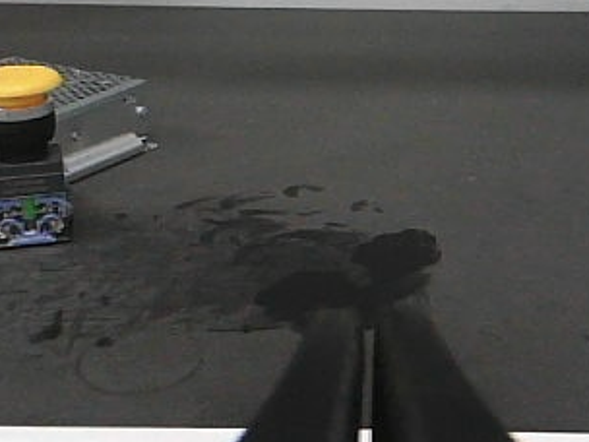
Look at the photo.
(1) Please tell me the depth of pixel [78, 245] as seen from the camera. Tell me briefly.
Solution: About 17.6 inches from the camera.
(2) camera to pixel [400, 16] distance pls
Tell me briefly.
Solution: Maybe 36.6 inches.
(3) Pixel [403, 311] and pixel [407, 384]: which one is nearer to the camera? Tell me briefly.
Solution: Pixel [407, 384] is nearer the lens.
